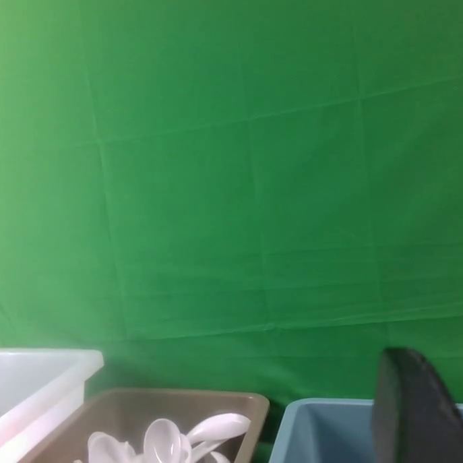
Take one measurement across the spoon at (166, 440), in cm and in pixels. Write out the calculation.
True size ≈ 4.0 cm
Edges: (143, 440), (180, 440)
Size in pixels = 180 - 143 = 37 px
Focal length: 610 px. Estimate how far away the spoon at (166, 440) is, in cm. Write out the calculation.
Depth = focal length * true size / size in pixels = 610 * 4.0 / 37 = 65.9 cm
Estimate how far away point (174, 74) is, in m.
0.728
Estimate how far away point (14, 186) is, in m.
0.812
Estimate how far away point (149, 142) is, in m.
0.748
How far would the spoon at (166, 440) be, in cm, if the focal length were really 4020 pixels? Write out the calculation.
Depth = focal length * true size / size in pixels = 4020 * 4.0 / 37 = 434.6 cm
